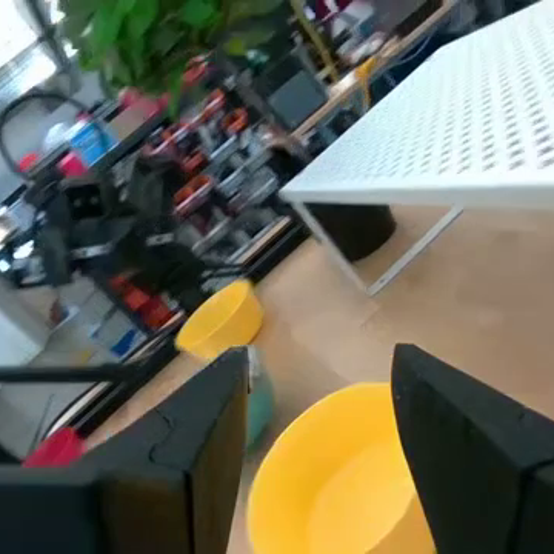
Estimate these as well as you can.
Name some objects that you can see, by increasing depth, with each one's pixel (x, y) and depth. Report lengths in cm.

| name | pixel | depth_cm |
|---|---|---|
| yellow bowl | [337, 479] | 32.1 |
| green plant | [145, 45] | 44.5 |
| black pot | [359, 231] | 55.3 |

